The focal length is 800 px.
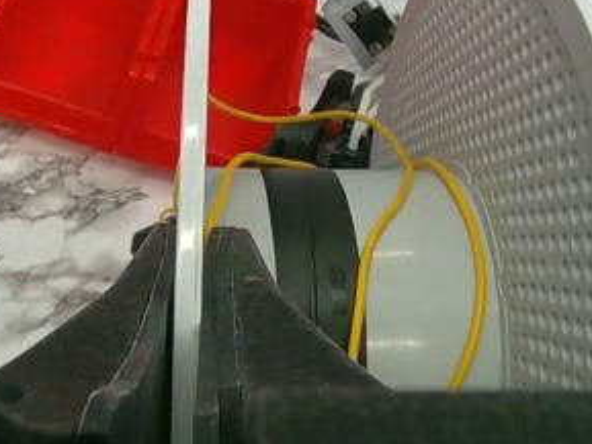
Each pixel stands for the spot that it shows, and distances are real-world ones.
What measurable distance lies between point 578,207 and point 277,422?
11.5 cm

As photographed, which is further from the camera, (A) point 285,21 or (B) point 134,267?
(A) point 285,21

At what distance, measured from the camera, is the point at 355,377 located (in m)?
0.083

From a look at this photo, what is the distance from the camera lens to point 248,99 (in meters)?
0.698

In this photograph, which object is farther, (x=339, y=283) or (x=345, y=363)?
(x=339, y=283)

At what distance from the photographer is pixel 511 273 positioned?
0.162 meters

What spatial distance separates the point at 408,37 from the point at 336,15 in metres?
0.155

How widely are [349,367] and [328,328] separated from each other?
7.8cm

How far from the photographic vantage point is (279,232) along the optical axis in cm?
17.1

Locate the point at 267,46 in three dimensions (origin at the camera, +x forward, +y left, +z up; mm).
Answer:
(716, 26, 159)

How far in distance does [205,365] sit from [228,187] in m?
0.093

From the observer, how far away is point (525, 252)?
6.13 inches

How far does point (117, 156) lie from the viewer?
2.086 ft

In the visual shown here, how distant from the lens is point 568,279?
0.140 meters

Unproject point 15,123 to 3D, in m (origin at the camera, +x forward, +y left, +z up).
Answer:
(0.617, 0.222, 0.077)

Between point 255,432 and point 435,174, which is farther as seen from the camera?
point 435,174

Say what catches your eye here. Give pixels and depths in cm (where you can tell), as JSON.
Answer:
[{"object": "thin yellow-orange wire", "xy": [365, 258]}, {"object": "red plastic bin", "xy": [93, 25], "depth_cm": 67.4}]

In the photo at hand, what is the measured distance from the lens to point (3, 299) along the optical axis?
560 millimetres
